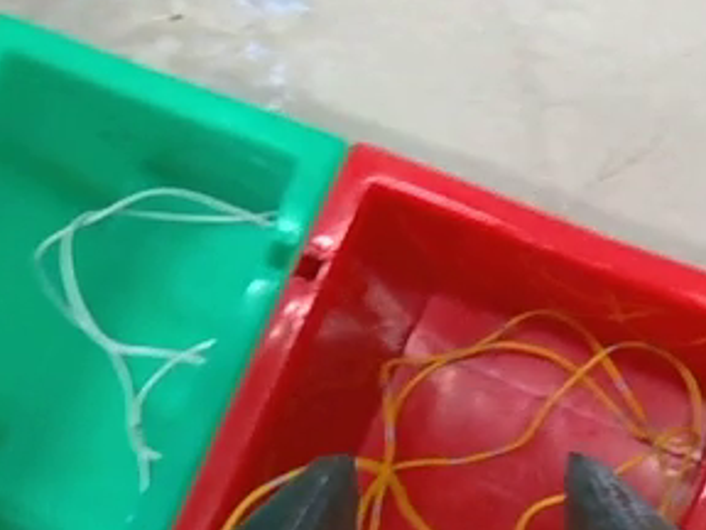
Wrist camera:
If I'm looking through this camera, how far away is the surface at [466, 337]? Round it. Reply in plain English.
About 30 cm.

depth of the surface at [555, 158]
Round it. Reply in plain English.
Somewhere near 32 cm.

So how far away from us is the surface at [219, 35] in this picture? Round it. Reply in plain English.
It's roughly 37 cm from the lens.

